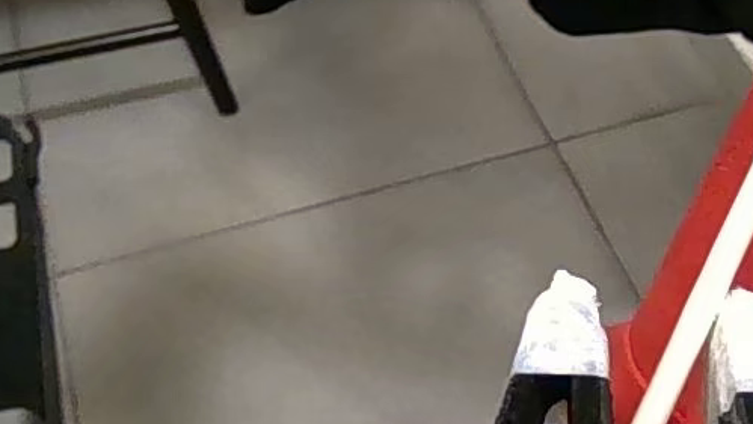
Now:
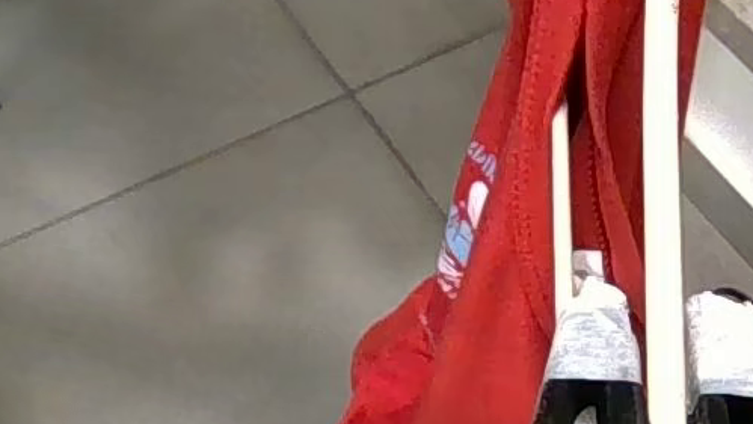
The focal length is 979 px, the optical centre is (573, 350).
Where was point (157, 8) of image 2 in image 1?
[390, 42]
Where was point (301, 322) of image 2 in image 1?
[474, 346]
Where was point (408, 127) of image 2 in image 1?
[601, 183]
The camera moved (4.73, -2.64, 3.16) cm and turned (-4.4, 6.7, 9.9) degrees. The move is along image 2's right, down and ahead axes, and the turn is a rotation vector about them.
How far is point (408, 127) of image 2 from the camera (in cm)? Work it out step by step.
In image 1: (601, 183)
Lens distortion: small
Without the rotation = (601, 183) rotated by (4.4, -6.7, -9.9) degrees = (450, 111)
Parallax in x = 450 - 408 = 42 px
Pixels from centre = 450 - 573 = -123 px
Depth = (focal length × move right - pixels from centre × move ahead) / parallax = (979 × 4.73 - (-123) × 3.16) / 42 = (4630.67 - (-388.68)) / 42 = 5019.35 / 42 = 119.5 cm
